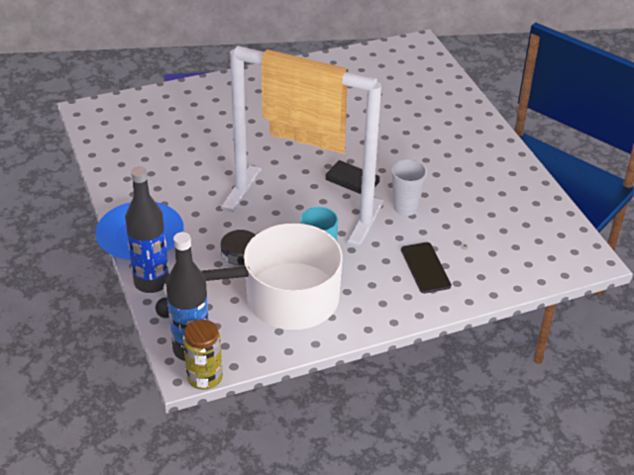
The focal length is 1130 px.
Input: In this picture, how far from the camera is the phone seen at column 426, row 267? Answer in feet. Use a full sentence.
Output: The scene depth at the phone seen at column 426, row 267 is 8.0 ft.
Input: In this picture, how far from the camera is the can seen at column 236, row 245? Answer in feet. Use a full sentence.
Output: The scene depth at the can seen at column 236, row 245 is 8.0 ft.
Input: In this picture, how far from the camera is the bottle seen at column 184, row 293? Answer in feet. Use a full sentence.
Output: The scene depth at the bottle seen at column 184, row 293 is 6.9 ft.
